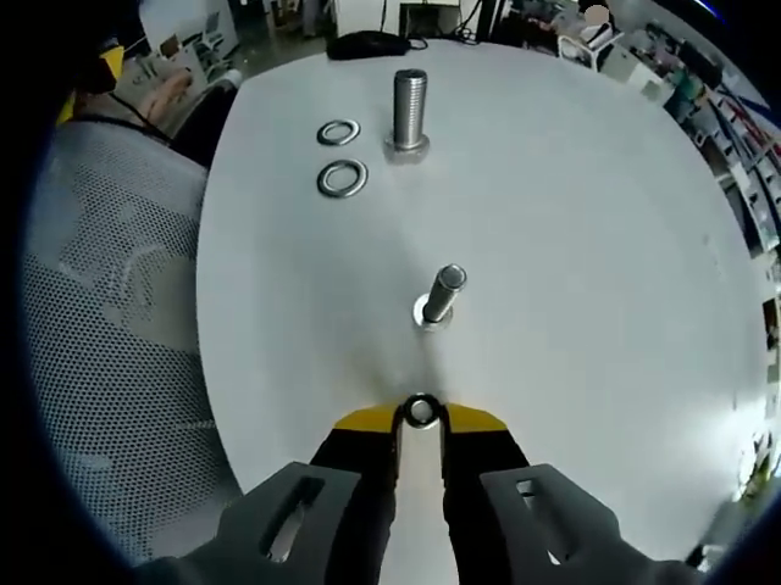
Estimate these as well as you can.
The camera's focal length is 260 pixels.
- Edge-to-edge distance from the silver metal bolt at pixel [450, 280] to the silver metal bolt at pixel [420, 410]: 3.9 cm
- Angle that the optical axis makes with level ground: 73 degrees
